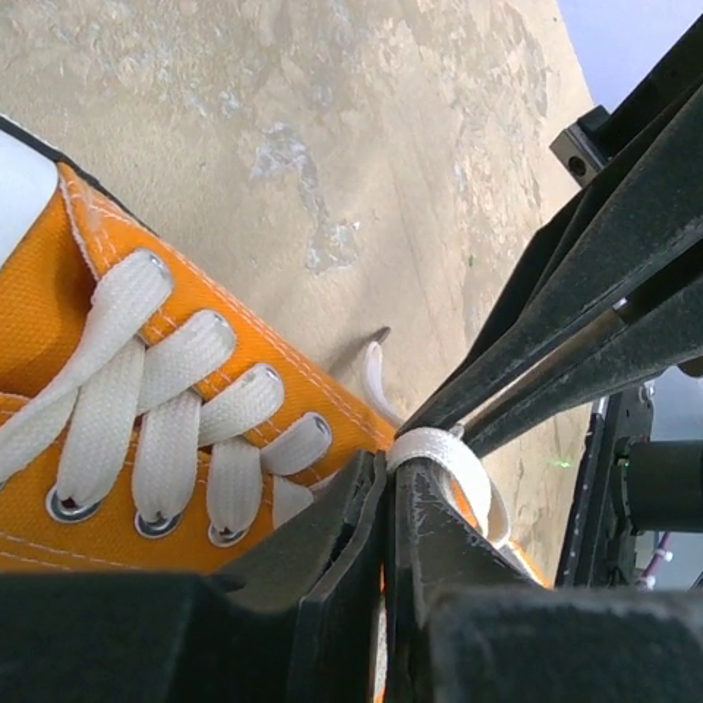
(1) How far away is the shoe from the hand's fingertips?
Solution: Distance is 76 mm.
